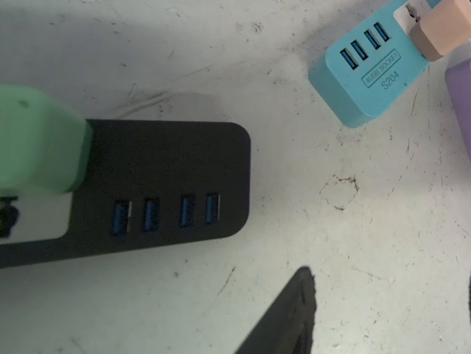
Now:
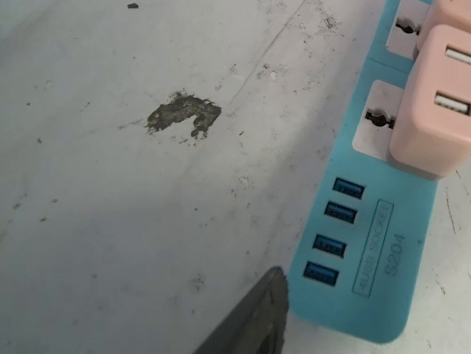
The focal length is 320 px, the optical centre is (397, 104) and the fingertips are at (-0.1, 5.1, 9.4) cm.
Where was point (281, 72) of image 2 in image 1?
out of view
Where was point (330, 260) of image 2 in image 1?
[356, 56]
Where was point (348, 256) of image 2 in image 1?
[365, 62]
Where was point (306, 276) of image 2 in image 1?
[340, 54]
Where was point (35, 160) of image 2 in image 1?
out of view
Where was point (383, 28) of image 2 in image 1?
out of view
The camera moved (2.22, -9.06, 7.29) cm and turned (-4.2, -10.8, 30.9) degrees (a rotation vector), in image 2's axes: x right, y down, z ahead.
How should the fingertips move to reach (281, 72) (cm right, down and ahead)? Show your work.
Same point in image 1: out of view, so can't triangulate
Depth ≈ 17.7 cm
Right of the camera ≈ -6.4 cm
Down from the camera ≈ -1.6 cm
From the fingertips = (right, down, depth) - fingertips = (-6.4, -1.6, 17.7) - (-0.1, 5.1, 9.4) = (-6.3, -6.7, 8.3) cm
Would closing now pinch that exact spot? no
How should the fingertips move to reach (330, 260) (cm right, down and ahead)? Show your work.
Same point in image 1: (356, 56)
Lens distortion: small
With the camera's turn undone = (356, 56) rotated by (4.2, 10.8, -30.9) degrees = (389, 46)
Parallax in y = 46 - 260 = -214 px
Pixels from centre = 46 - 104 = -58 px
Depth = (focal length · move down - pixels from centre · move ahead) / parallax = (320 · (-9.06) - (-58) · 7.29) / (-214) = (-2899.2 - (-422.82)) / (-214) = -2476.38 / (-214) = 11.6 cm
Right of the camera ≈ -2.4 cm
Down from the camera ≈ 5.3 cm
From the fingertips = (right, down, depth) - fingertips = (-2.4, 5.3, 11.6) - (-0.1, 5.1, 9.4) = (-2.3, 0.2, 2.2) cm
Would closing now pinch that exact spot? no
